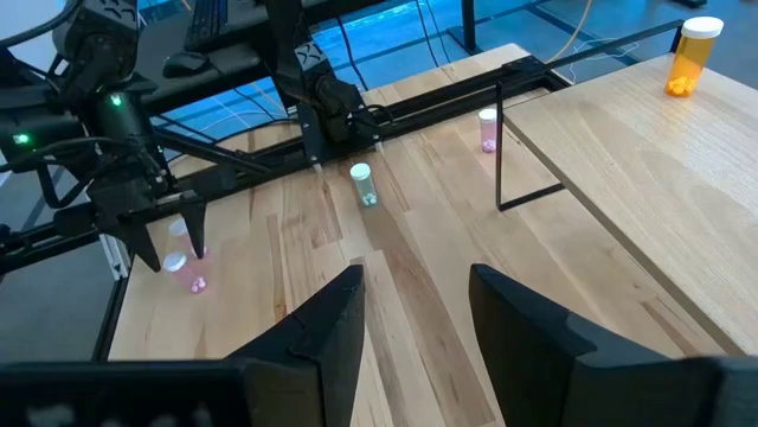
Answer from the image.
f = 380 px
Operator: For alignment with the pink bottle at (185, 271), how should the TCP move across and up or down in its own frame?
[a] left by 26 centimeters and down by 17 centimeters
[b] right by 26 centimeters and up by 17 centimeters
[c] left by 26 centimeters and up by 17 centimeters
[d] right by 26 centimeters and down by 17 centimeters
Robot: a
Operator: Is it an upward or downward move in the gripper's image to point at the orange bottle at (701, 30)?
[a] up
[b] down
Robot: a
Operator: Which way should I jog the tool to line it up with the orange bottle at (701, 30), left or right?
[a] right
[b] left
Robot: a
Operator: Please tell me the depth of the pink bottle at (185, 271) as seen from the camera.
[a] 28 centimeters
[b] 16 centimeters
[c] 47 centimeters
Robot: c
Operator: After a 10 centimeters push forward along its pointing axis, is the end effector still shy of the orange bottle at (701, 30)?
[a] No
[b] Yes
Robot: b
